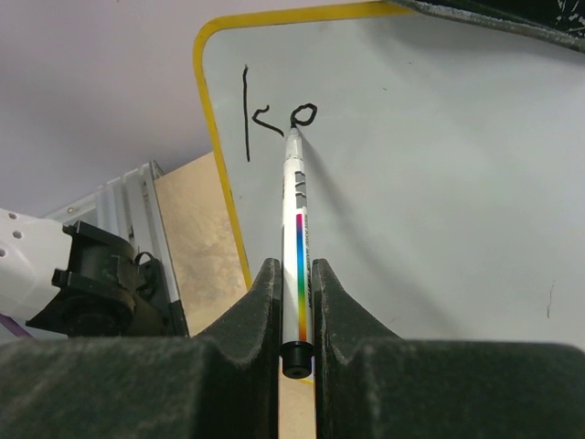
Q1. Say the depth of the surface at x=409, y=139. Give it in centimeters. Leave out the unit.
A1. 19.0

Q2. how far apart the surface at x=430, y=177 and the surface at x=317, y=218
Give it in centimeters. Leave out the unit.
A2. 7.4

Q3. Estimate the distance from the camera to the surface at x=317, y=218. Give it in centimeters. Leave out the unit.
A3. 24.3

